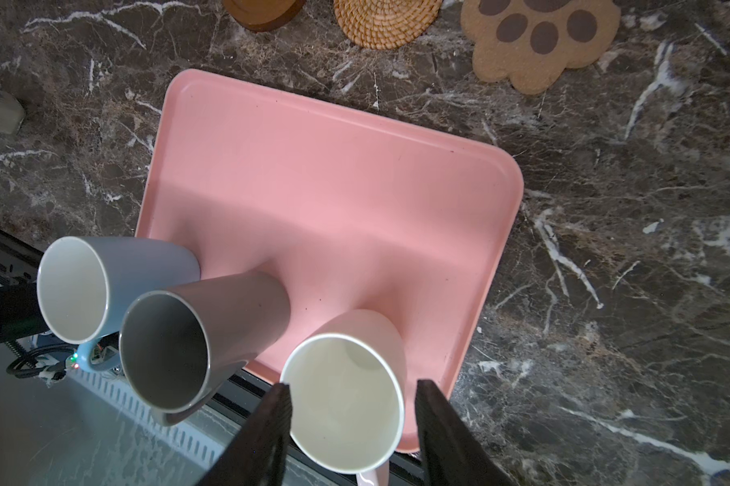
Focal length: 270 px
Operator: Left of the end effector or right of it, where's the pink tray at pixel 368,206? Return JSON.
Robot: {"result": "right"}
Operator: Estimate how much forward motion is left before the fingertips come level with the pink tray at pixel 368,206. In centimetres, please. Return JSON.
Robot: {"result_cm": 18.8}
